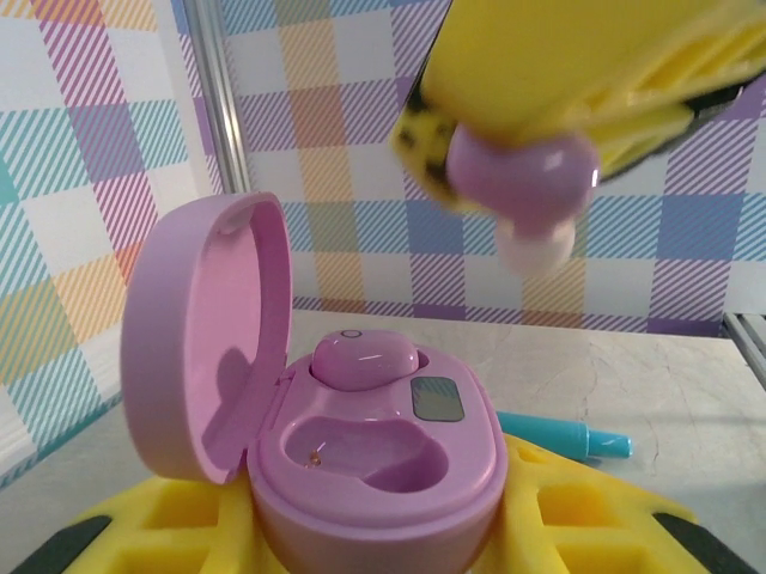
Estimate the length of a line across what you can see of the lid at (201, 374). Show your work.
Actual size ≈ 3.8 cm
Edge pixels: (191, 478), (219, 196)
Apparent size = sqrt((219 - 191)^2 + (478 - 196)^2) = 283 px
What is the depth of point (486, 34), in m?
0.055
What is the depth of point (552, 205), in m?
0.065
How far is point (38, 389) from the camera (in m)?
0.518
